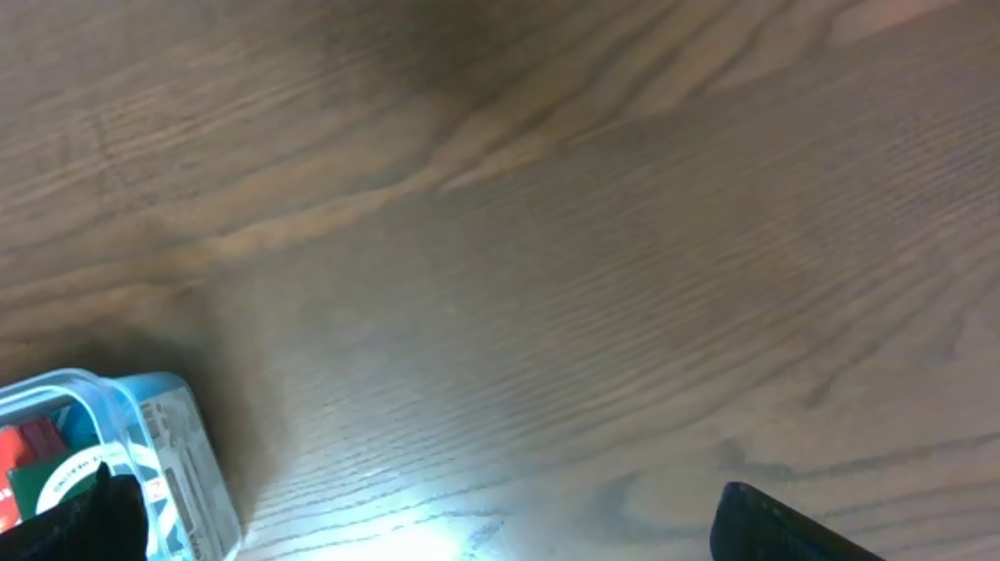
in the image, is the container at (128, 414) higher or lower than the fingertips higher
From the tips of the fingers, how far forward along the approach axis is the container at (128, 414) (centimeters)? 13.9 cm
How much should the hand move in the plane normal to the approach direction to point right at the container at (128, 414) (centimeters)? left 13.3 cm; down 7.3 cm
